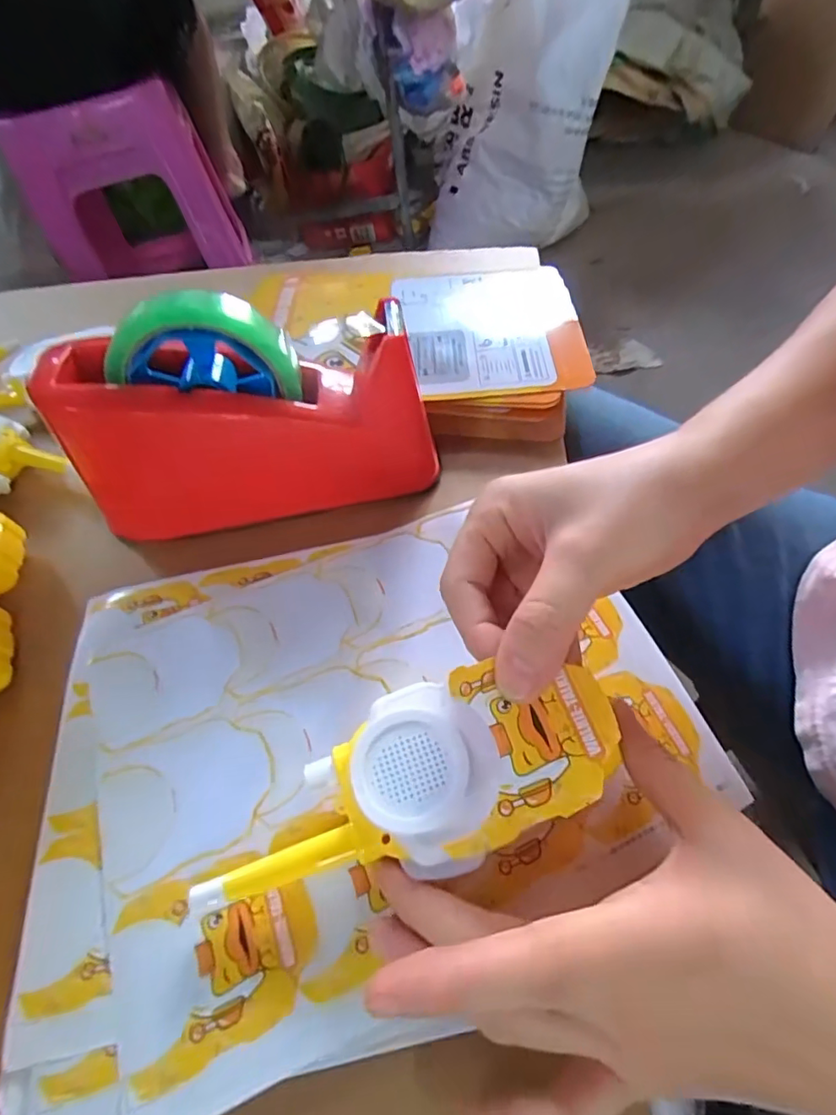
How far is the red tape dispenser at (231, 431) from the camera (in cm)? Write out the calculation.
Edge pixels: (38, 415), (410, 345)
Real size ≈ 20.9 cm
Apparent size = √((410 - 38)² + (415 - 345)²) = 379 px
Focal length ≈ 530 px
Distance from the camera = focal length · real size / apparent size = 530 · 20.9 / 379 = 29.2 cm
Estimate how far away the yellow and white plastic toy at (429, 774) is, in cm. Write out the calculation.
Edge pixels: (189, 894), (621, 735)
Real size ≈ 16.8 cm
Apparent size = √((621 - 189)² + (894 - 735)²) = 460 px
Distance from the camera = focal length · real size / apparent size = 530 · 16.8 / 460 = 19.4 cm
